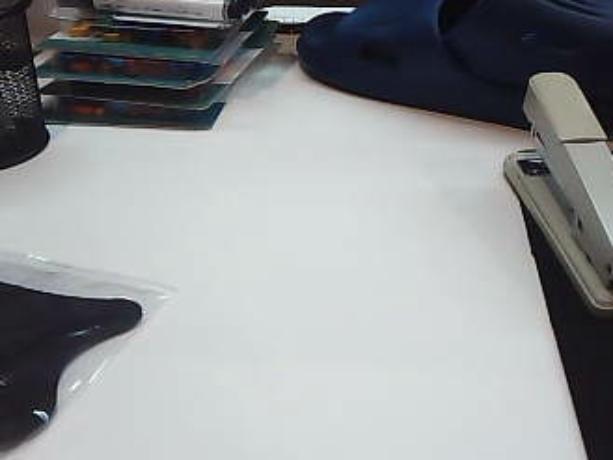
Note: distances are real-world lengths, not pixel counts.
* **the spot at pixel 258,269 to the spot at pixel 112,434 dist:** 12.2cm
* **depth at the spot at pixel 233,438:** 33.3cm
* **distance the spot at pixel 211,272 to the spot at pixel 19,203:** 14.0cm
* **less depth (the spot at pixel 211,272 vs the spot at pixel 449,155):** The spot at pixel 211,272
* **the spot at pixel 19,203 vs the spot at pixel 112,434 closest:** The spot at pixel 112,434
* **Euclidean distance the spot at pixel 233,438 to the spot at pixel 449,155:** 27.1cm
